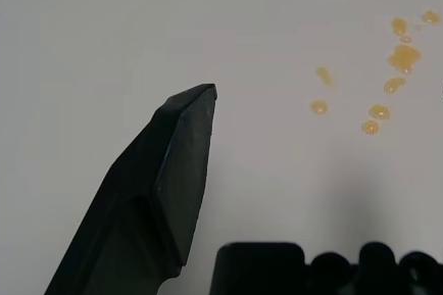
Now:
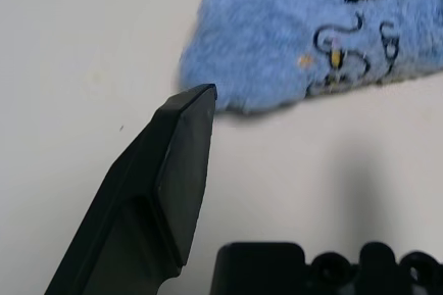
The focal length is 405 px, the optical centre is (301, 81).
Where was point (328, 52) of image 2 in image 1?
moved
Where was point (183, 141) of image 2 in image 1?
on the gripper
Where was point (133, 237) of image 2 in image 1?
on the gripper
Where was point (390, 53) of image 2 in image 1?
moved
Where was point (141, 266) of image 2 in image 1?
on the gripper
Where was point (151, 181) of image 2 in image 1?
on the gripper
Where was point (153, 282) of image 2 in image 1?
on the gripper
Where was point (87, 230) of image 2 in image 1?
on the gripper
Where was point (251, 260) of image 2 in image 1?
on the gripper
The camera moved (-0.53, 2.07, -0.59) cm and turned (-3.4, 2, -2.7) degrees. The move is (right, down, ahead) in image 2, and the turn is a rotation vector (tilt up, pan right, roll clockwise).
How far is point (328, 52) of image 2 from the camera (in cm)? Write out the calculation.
In image 1: it moved, so can't triangulate
Depth by eye ≈ 18.8 cm
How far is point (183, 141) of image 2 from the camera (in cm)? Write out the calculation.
In image 1: it moves with the camera, so can't triangulate
Depth by eye ≈ 9.3 cm
